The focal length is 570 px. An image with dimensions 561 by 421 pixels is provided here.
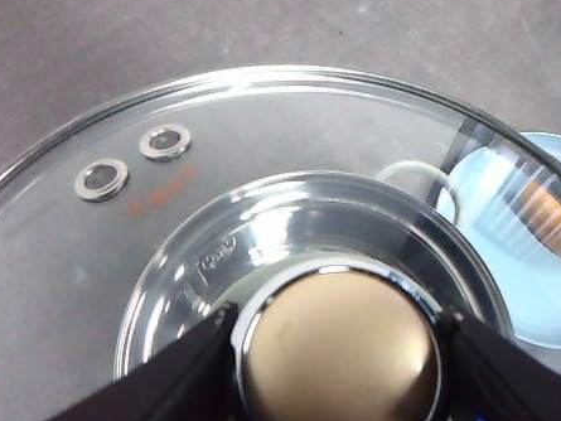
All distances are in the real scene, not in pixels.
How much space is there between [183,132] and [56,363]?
80mm

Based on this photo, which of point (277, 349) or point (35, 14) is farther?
point (35, 14)

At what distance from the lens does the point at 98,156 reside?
188 mm

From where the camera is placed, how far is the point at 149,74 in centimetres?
59.8

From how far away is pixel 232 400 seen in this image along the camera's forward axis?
11.1 centimetres

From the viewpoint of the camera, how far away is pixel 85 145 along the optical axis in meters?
0.188

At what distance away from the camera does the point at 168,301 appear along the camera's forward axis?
0.178 metres

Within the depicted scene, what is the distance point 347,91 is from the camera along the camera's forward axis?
0.197 metres

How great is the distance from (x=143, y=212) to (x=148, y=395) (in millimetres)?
102

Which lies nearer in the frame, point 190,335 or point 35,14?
point 190,335

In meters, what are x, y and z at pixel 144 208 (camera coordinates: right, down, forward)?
(-0.043, -0.001, 0.186)

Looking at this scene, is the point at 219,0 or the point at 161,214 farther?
the point at 219,0

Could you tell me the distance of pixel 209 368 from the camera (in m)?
0.108

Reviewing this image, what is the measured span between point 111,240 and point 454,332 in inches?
4.50

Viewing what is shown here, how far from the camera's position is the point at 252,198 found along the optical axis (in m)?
0.186

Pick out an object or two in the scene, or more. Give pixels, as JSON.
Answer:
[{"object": "glass lid", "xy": [91, 242]}]

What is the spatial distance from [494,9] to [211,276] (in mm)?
568

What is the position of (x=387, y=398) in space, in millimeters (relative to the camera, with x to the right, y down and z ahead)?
(19, 34, 103)
